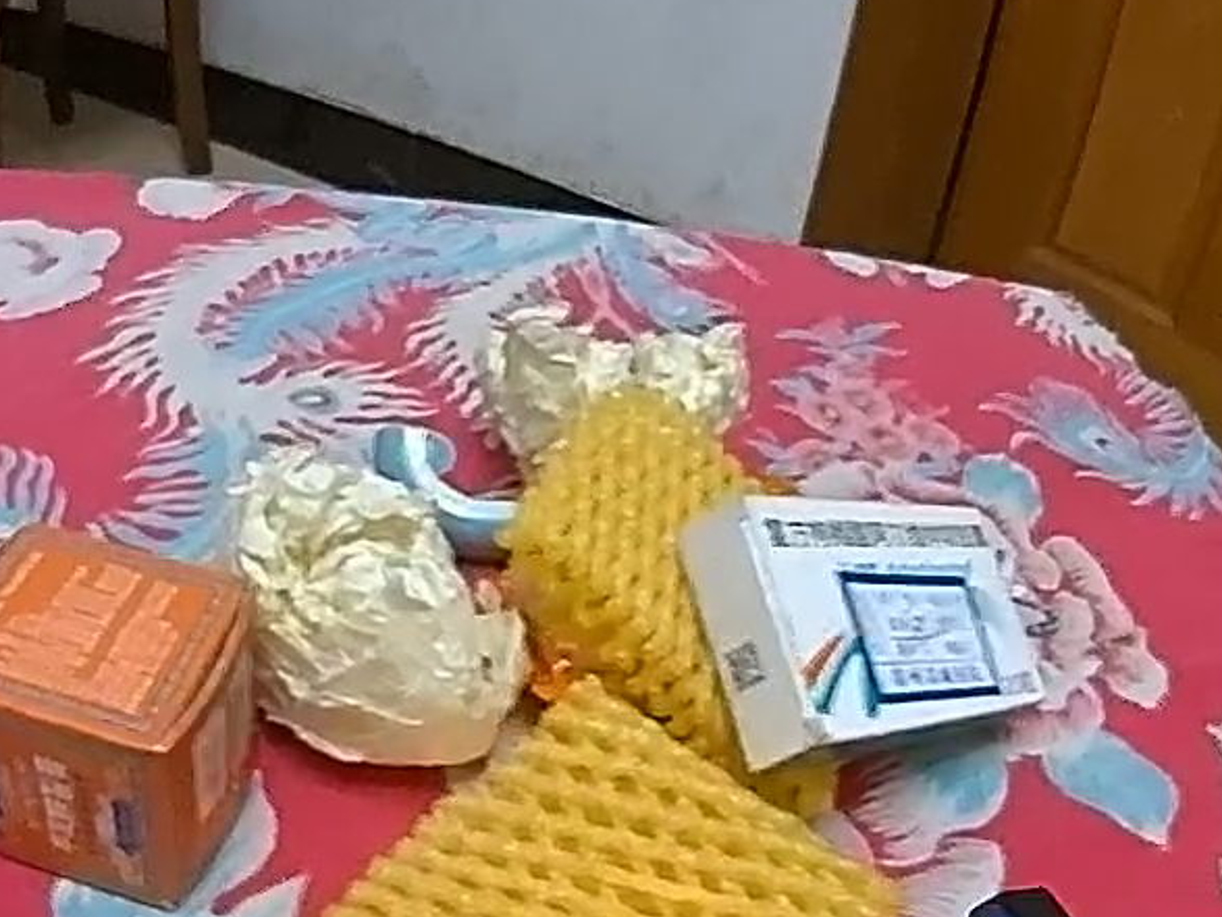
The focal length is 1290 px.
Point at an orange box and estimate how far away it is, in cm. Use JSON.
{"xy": [82, 687], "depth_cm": 20.1}
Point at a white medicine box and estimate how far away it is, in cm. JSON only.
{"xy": [855, 620], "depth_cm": 23.7}
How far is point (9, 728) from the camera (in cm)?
20.0
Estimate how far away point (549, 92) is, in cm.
161.2
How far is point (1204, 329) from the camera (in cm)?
140.3
